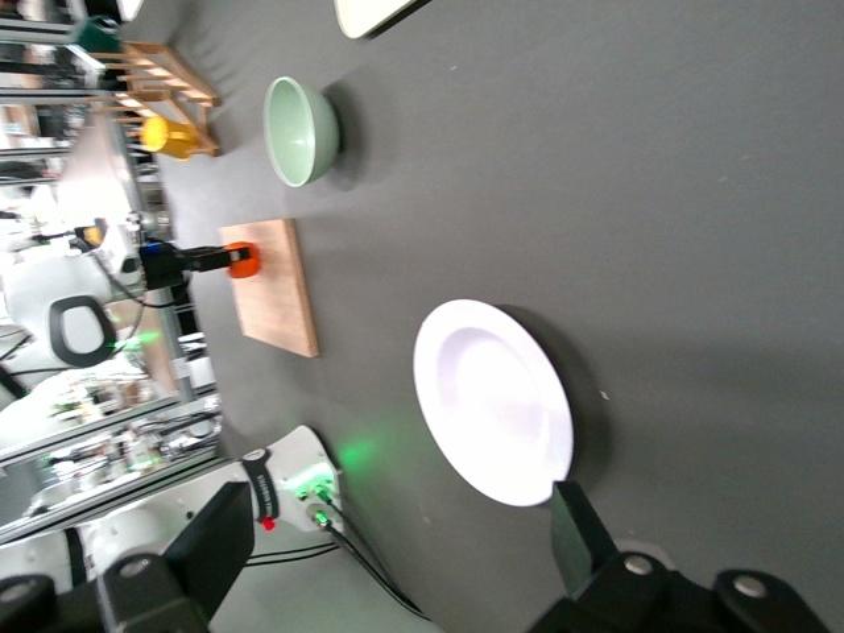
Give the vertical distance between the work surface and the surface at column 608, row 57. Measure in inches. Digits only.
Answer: 0.0
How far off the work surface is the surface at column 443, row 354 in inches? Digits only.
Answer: 1.0
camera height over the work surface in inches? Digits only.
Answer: 14.4
